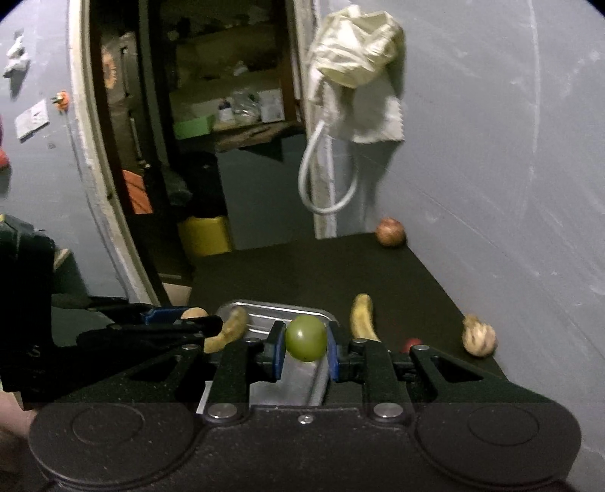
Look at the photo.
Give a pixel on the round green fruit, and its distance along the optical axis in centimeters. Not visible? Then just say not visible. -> (305,338), 13.7 cm
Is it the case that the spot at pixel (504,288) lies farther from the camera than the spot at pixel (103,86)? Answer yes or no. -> no
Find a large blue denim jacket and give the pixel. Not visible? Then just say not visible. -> not visible
